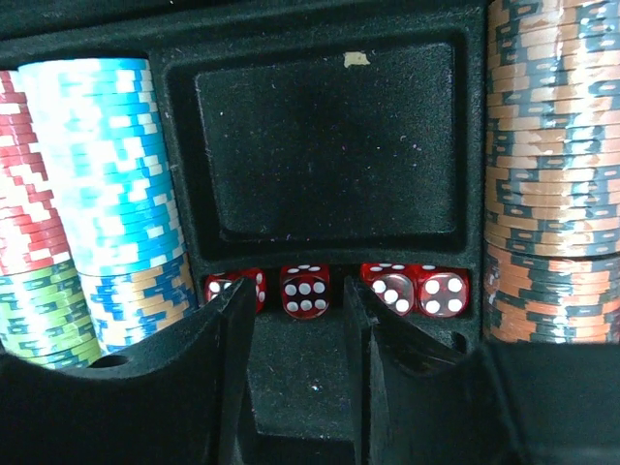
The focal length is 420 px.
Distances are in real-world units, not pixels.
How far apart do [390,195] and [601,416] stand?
126 mm

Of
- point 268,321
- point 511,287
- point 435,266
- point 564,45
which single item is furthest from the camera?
point 268,321

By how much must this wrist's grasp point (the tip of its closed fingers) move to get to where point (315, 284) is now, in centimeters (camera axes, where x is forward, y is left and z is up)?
(0.2, -0.7, 0.1)

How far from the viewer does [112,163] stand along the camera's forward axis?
0.432 feet

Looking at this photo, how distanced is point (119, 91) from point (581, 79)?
127 mm

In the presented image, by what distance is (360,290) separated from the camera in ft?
0.415

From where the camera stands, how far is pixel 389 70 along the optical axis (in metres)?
0.141

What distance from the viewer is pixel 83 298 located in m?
0.164

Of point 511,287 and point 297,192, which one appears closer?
point 511,287

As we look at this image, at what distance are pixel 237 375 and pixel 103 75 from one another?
0.316 feet

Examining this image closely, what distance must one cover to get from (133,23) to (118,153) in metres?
0.038

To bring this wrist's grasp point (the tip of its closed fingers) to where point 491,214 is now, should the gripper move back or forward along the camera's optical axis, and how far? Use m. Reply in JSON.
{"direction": "back", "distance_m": 0.026}

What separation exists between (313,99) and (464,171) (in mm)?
58

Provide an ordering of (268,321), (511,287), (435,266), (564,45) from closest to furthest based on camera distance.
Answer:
(564,45)
(511,287)
(435,266)
(268,321)

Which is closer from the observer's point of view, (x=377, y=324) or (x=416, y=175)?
(x=377, y=324)

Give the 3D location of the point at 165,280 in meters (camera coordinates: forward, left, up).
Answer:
(0.147, 0.051, -0.017)

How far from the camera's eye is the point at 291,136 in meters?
0.154

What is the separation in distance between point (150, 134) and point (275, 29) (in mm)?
52

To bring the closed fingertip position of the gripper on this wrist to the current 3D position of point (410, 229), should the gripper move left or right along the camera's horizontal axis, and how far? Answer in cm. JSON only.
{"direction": "right", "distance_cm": 4.2}

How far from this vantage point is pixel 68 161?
0.130 m

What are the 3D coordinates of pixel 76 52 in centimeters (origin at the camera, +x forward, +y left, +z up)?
(12.6, 7.0, 5.3)

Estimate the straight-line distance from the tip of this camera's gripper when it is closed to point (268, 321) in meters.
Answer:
0.034

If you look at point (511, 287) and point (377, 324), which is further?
point (511, 287)

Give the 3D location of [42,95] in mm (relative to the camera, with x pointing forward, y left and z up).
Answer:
(125, 79, 40)

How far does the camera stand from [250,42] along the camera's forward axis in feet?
0.421

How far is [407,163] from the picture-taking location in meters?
0.149

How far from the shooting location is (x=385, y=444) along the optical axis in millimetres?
61
